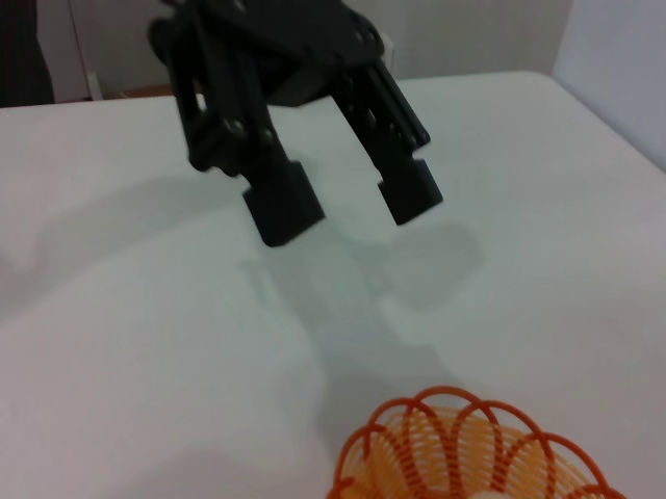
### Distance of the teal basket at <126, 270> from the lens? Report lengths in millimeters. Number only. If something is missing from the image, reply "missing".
missing

### Depth of the basket at <447, 430> from the viewer? Report lengths in millimeters. Number only. If something is missing from the image, reply "missing".
301

